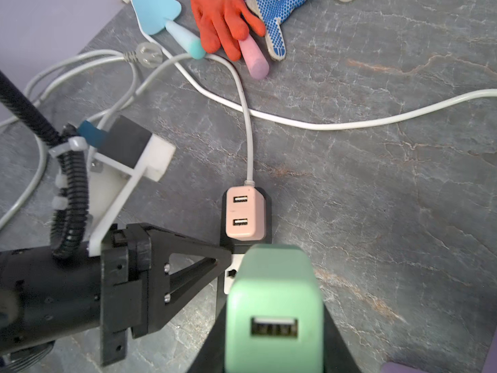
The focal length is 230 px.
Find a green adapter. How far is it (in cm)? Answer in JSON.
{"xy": [274, 313], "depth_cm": 5.9}
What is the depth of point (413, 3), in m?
0.317
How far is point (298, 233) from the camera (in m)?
0.253
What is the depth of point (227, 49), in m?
0.307
